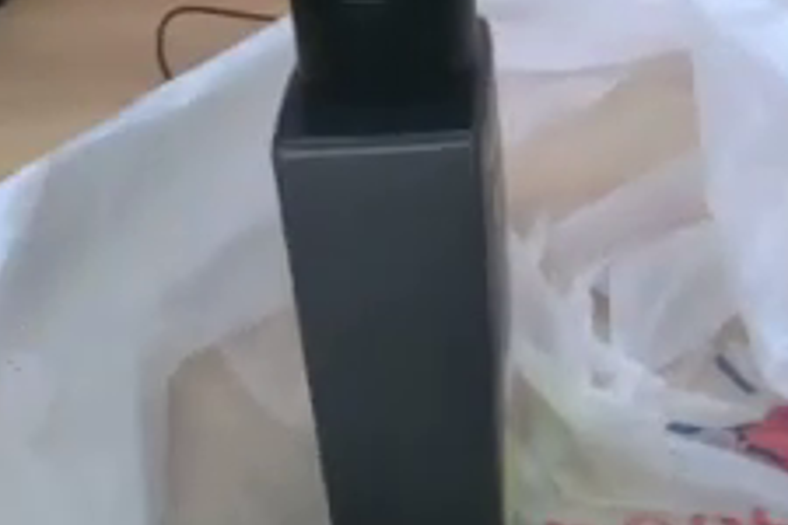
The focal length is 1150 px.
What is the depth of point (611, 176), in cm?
30.1
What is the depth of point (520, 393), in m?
0.27
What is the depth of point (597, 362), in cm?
27.9
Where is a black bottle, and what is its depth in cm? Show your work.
Position in the image: (383, 145)
Edges: (284, 220), (497, 210)
Size in pixels = √((497 − 284)² + (220 − 210)²) = 213 px
Real size ≈ 3.4 cm
Distance = focal length × real size ÷ size in pixels = 1150 × 3.4 ÷ 213 = 18.4 cm
